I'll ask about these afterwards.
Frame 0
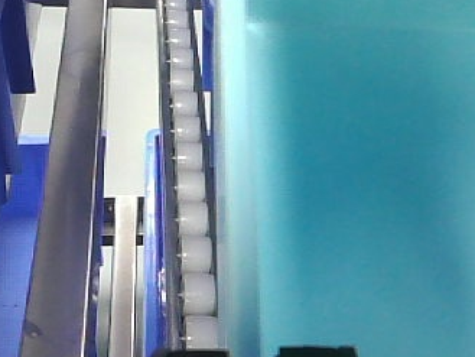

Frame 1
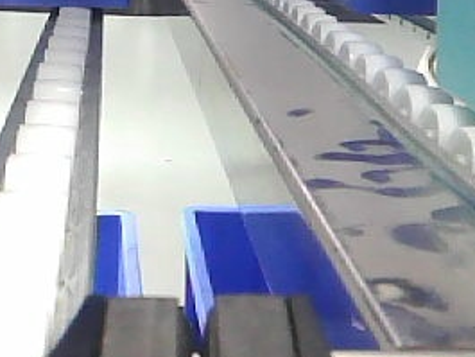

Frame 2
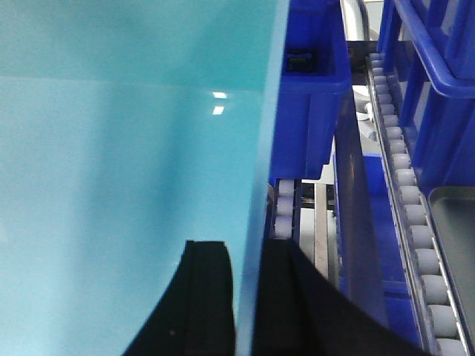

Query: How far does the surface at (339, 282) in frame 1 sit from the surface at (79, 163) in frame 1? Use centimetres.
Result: ~13.8 centimetres
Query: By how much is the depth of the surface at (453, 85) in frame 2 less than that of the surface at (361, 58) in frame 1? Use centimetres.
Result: 10.9 centimetres
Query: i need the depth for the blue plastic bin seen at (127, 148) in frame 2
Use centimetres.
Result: ~21.3 centimetres
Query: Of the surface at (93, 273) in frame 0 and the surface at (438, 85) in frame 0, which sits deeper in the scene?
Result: the surface at (93, 273) in frame 0
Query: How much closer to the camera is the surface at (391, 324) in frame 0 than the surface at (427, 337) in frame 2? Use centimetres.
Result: 17.9 centimetres
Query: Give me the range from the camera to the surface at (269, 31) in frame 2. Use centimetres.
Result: ~23.6 centimetres
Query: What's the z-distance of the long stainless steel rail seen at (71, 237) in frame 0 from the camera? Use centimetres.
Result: ~48.9 centimetres
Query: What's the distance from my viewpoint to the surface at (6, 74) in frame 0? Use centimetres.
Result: ~46.7 centimetres
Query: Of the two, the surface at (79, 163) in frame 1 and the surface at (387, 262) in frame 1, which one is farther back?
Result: the surface at (79, 163) in frame 1
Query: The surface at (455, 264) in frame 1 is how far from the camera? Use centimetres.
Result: ~24.5 centimetres
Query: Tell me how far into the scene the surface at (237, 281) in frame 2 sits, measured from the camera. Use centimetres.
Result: ~19.8 centimetres
